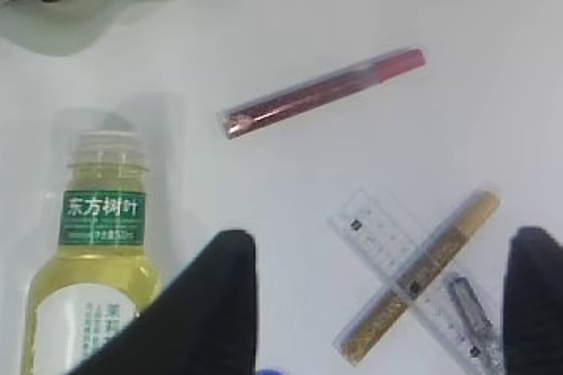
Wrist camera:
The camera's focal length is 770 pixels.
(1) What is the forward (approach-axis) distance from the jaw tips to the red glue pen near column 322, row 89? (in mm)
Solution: about 334 mm
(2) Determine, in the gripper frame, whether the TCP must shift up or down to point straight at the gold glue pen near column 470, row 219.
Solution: down
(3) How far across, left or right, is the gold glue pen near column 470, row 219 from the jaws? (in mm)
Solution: right 58 mm
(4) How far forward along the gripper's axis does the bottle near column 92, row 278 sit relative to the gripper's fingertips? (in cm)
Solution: about 21.1 cm
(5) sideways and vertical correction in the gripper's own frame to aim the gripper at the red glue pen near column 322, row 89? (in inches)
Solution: left 1.3 in / down 4.0 in
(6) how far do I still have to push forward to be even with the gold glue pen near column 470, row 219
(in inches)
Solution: about 12.2 in
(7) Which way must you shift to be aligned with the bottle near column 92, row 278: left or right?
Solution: left
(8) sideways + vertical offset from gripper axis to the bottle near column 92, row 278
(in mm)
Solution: left 135 mm / down 149 mm
